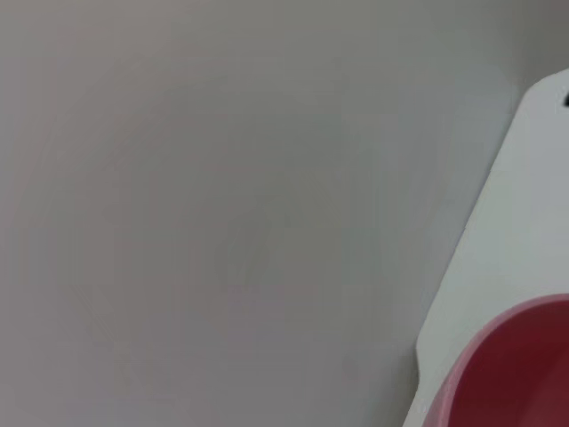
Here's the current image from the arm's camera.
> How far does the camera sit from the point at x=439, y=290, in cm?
54.7 cm
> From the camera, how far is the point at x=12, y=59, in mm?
347 mm
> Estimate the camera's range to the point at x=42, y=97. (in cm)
35.8 cm
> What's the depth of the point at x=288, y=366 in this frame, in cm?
43.4 cm
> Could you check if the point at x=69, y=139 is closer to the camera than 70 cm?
yes
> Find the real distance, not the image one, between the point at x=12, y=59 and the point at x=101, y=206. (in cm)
10.8 cm
